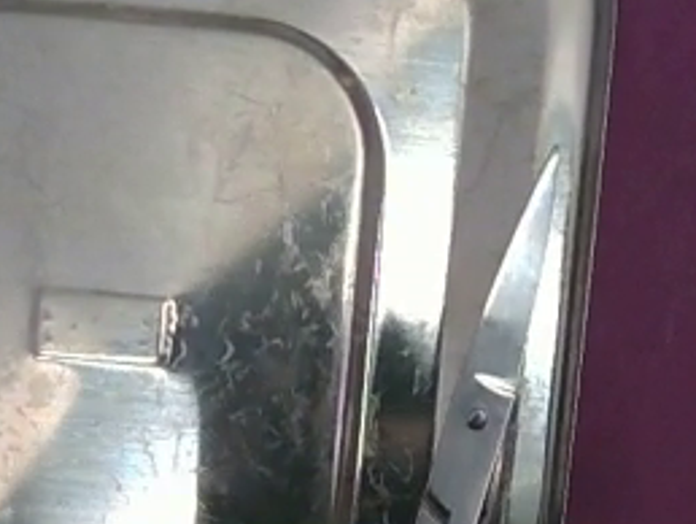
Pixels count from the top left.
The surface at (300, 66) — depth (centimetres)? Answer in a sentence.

The range from the camera to the surface at (300, 66) is 18.9cm.

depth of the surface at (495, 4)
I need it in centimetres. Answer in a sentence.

Relative to the camera, the surface at (495, 4) sits at a depth of 18.7cm.

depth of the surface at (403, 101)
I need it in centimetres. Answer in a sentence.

The surface at (403, 101) appears at a camera distance of 18.7cm.

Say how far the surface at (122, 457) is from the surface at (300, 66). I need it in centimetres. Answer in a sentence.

The distance from the surface at (122, 457) to the surface at (300, 66) is 7.5cm.

